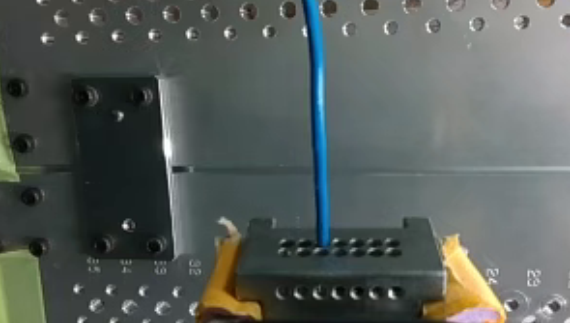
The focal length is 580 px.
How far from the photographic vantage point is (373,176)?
0.294 meters

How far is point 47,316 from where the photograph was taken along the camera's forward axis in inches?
13.86

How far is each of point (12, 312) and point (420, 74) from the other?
0.895 feet

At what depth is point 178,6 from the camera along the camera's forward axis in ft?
0.982

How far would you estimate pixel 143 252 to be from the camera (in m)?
0.325

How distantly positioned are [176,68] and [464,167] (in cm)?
15.5

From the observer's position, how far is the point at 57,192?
33.5cm

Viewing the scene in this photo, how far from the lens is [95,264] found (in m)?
0.338

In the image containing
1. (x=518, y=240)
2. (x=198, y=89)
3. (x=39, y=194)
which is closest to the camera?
(x=518, y=240)

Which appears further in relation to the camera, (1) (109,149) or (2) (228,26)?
(1) (109,149)

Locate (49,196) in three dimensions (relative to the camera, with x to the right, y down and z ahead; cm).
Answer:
(-13.1, 2.0, 33.7)

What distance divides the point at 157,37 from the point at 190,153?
6.2 centimetres

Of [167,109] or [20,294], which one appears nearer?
[167,109]

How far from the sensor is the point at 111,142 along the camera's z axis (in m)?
0.318

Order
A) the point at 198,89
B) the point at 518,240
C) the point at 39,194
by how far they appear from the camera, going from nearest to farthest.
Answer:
the point at 518,240, the point at 198,89, the point at 39,194

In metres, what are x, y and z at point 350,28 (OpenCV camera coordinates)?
(0.032, -0.065, 0.284)

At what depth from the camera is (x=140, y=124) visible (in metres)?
0.312

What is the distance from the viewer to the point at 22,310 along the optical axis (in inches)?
13.98

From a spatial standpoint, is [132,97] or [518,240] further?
[132,97]

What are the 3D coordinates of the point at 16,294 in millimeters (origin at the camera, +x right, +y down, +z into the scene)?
(-157, 78, 354)

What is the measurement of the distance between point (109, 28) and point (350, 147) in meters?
0.138

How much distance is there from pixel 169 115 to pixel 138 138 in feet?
0.068

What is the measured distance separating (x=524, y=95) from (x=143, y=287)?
0.228 metres
